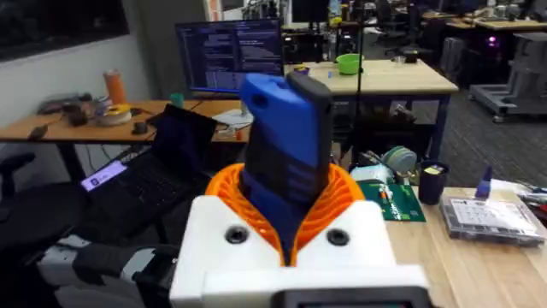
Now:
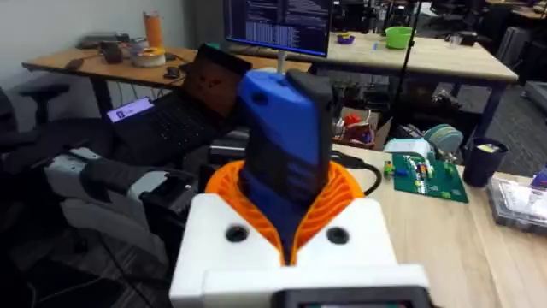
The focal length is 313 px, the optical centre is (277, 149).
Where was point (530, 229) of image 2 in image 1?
[478, 238]
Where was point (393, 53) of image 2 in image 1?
[346, 79]
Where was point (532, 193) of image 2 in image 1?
[476, 205]
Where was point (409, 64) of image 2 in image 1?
[363, 88]
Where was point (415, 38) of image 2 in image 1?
[364, 64]
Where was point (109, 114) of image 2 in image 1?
[83, 183]
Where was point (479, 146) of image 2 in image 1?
[425, 169]
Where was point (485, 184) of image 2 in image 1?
[437, 201]
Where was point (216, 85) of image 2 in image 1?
[185, 142]
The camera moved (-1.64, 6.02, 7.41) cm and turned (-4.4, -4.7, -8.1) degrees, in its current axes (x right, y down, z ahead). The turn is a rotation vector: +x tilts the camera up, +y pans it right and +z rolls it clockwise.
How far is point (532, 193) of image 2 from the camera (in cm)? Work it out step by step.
Match in image 1: (476, 205)
Lens distortion: small
Corrected for the turn = (476, 205) rotated by (4.4, 4.7, 8.1) degrees = (502, 213)
Shift in x = 502 - 532 = -30 px
Pixels from centre = 502 - 277 = 225 px
Depth = (focal length × move right - pixels from centre × move ahead) / shift = (313 × (-1.64) - 225 × 7.41) / (-30) = (-513.32 - 1667.25) / (-30) = -2180.57 / (-30) = 72.7 cm
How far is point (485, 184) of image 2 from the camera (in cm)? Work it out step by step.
Match in image 1: (437, 201)
Lens distortion: small
Corrected for the turn = (437, 201) rotated by (4.4, 4.7, 8.1) degrees = (461, 203)
Shift in x = 461 - 485 = -24 px
Pixels from centre = 461 - 277 = 184 px
Depth = (focal length × move right - pixels from centre × move ahead) / shift = (313 × (-1.64) - 184 × 7.41) / (-24) = (-513.32 - 1363.44) / (-24) = -1876.76 / (-24) = 78.2 cm
